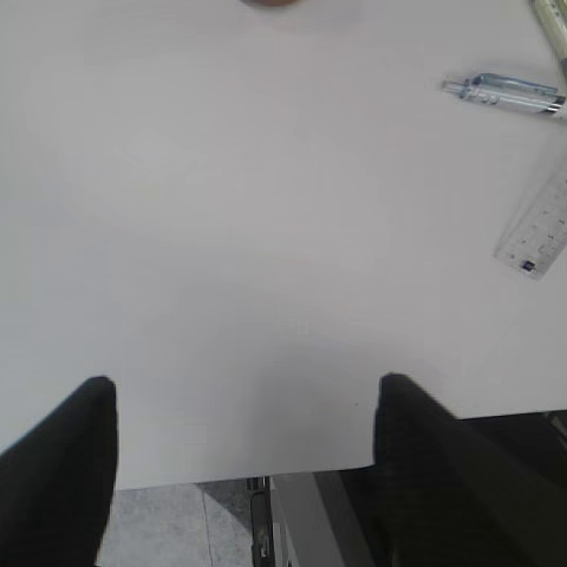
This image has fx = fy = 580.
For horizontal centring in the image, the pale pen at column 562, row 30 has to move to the left.
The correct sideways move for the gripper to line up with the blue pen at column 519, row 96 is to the right.
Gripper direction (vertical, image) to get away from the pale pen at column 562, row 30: down.
